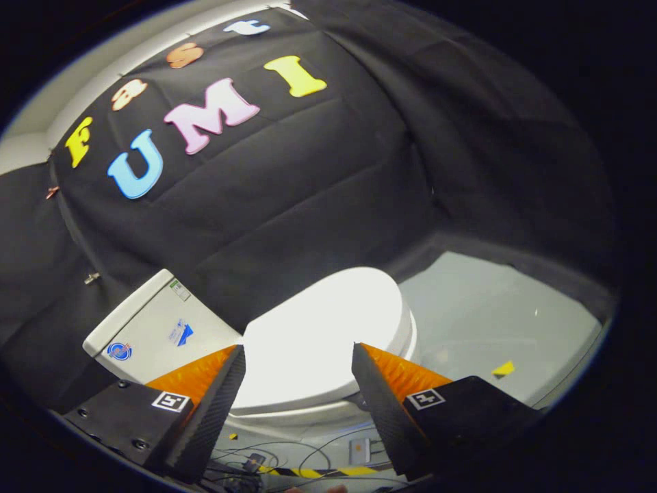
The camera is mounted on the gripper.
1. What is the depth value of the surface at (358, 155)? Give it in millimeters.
approximately 860 millimeters
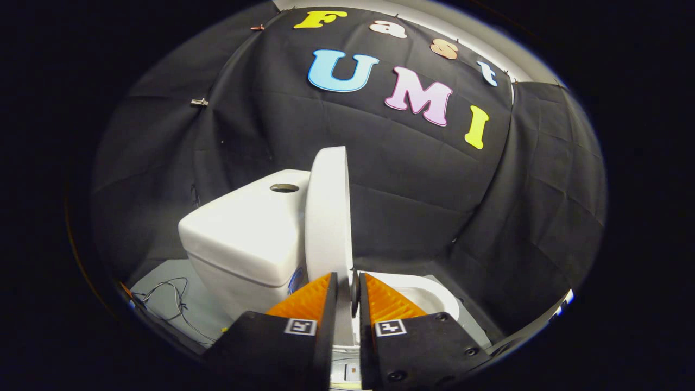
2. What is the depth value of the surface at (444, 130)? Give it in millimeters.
approximately 792 millimeters
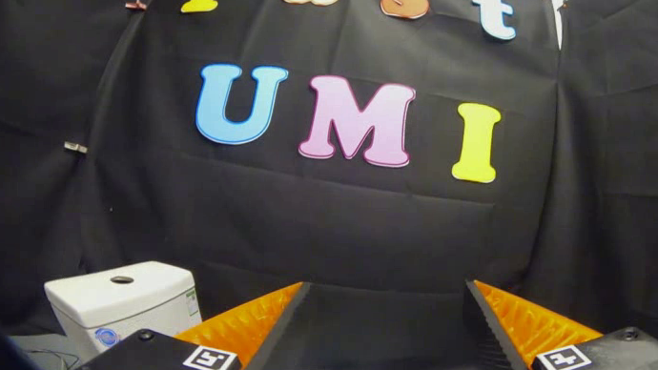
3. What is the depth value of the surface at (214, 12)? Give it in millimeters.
approximately 1074 millimeters
